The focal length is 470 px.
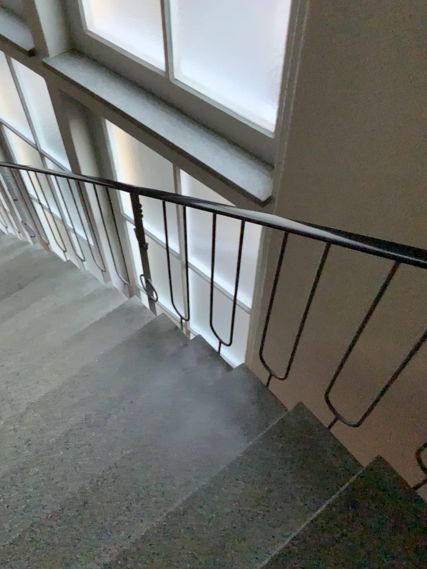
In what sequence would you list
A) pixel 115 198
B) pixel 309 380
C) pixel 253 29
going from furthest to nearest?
pixel 115 198 > pixel 309 380 > pixel 253 29

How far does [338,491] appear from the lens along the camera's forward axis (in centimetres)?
141

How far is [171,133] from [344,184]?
959mm

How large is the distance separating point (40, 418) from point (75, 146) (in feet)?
5.61

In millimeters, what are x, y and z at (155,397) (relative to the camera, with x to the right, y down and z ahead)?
(-251, 527, 2086)

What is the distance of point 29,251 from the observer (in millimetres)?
4238

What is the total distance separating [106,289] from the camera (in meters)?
3.24

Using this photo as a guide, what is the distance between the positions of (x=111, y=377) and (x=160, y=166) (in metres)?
1.29

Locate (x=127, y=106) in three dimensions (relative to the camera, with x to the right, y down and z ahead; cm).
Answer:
(-41, -82, 224)

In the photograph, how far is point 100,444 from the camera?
1.93m

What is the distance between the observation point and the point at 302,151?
1.52 metres

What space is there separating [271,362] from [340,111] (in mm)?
1481

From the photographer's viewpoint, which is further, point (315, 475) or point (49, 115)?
point (49, 115)

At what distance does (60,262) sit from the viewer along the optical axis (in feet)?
12.9

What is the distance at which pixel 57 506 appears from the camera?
1716 millimetres

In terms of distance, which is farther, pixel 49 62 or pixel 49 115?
pixel 49 115

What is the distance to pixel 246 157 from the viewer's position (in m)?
2.04

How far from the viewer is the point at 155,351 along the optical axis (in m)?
2.42

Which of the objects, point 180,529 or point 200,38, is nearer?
point 180,529

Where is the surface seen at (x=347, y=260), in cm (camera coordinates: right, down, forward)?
(47, -6, 164)

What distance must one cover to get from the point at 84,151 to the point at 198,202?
1304mm

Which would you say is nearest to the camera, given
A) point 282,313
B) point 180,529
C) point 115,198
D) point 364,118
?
point 364,118

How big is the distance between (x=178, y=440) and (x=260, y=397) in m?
0.37
